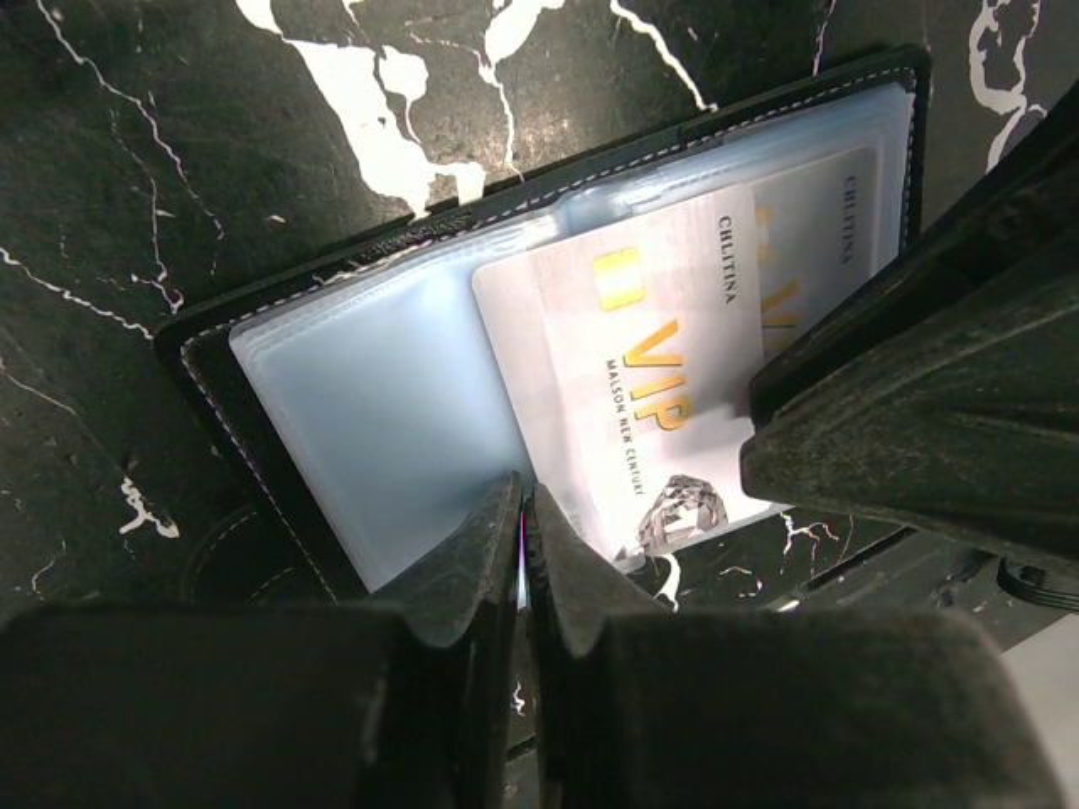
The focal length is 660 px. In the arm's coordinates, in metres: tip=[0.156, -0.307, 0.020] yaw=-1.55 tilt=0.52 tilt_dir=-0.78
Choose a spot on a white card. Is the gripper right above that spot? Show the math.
White card: pixel (624, 327)
Spot straight below the gripper: (511, 480)
Error right in the picture: about 0.021 m
Error up in the picture: about 0.040 m
Picture right, in the arm's axes = (cos(yaw), sin(yaw)) = (cos(-1.55), sin(-1.55)) = (0.021, -1.000)
Picture up, in the arm's axes = (-sin(yaw), cos(yaw)) = (1.000, 0.021)
Move = error right * picture right + error up * picture up = 0.021 * (0.021, -1.000) + 0.040 * (1.000, 0.021) = (0.040, -0.020) m
Target = tip + move = (0.156, -0.307) + (0.040, -0.020) = (0.196, -0.327) m
Length of the move = sqrt(0.040^2 + (-0.020)^2) = 0.045 m
Lined up (within 0.02 m)? 0.045 >= 0.02, so no
